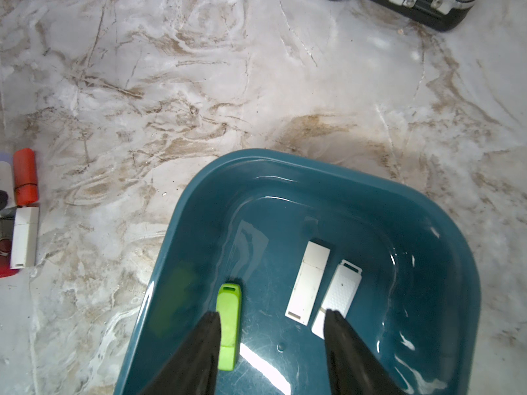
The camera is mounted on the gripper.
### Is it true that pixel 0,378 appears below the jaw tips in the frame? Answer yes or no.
yes

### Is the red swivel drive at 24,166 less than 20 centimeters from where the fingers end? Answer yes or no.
no

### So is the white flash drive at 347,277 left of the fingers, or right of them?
right

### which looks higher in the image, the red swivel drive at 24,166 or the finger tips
the red swivel drive at 24,166

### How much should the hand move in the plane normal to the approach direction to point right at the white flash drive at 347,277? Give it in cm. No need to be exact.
right by 5 centimeters and down by 4 centimeters

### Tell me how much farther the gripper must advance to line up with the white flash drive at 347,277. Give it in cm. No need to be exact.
around 6 centimeters

